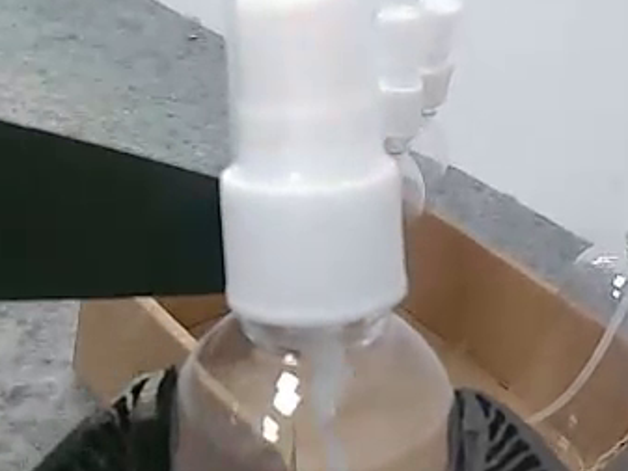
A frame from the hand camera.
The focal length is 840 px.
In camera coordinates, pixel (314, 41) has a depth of 4 in.
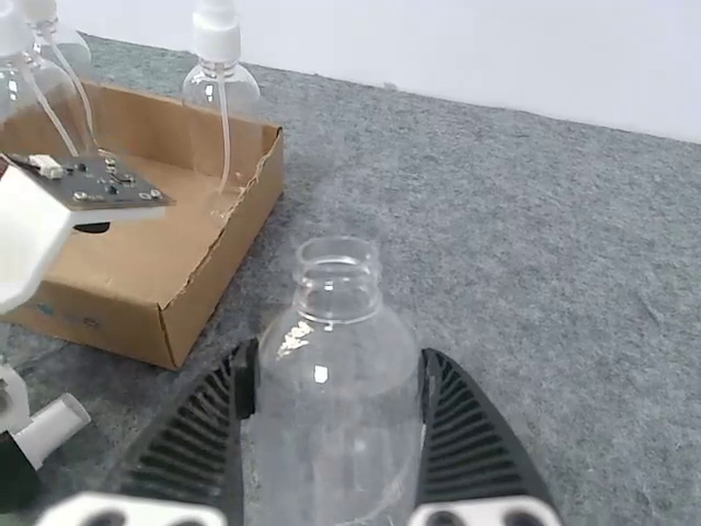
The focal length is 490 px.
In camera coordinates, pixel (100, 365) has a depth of 12 in.
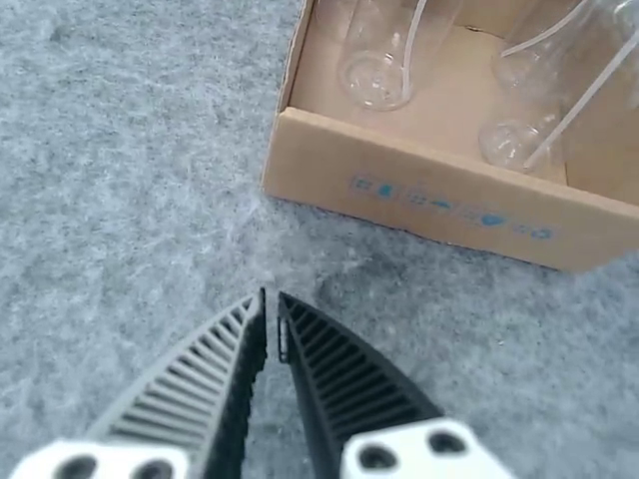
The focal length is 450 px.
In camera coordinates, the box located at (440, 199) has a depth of 8 in.
